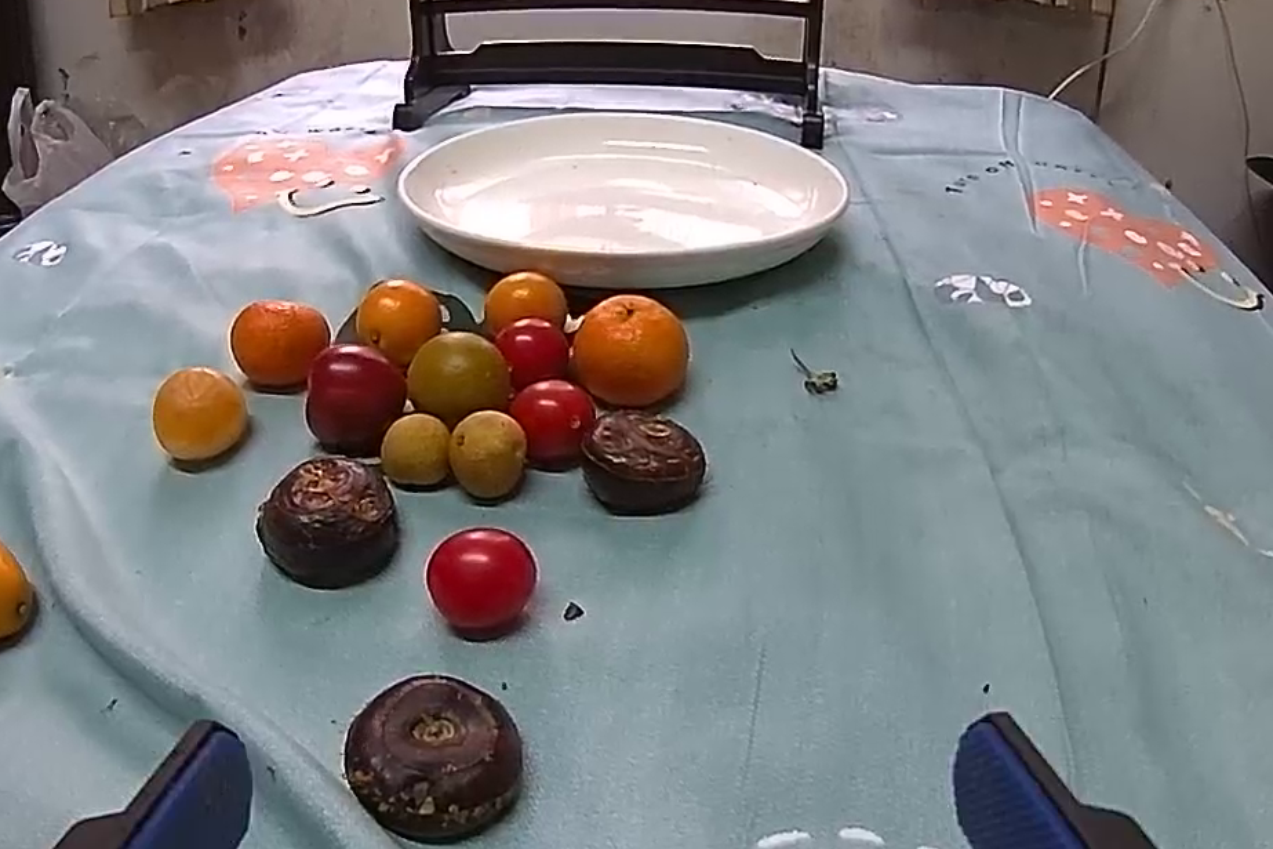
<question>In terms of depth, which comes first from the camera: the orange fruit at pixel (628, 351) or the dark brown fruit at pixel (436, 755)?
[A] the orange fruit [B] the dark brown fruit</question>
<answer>B</answer>
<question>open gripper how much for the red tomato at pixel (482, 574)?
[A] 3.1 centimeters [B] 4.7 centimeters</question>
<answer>A</answer>
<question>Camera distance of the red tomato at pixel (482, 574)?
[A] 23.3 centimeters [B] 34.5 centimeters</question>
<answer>A</answer>
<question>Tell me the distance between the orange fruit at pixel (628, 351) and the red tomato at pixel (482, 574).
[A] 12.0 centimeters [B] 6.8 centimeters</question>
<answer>A</answer>
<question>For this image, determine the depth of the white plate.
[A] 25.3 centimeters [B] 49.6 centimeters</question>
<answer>B</answer>
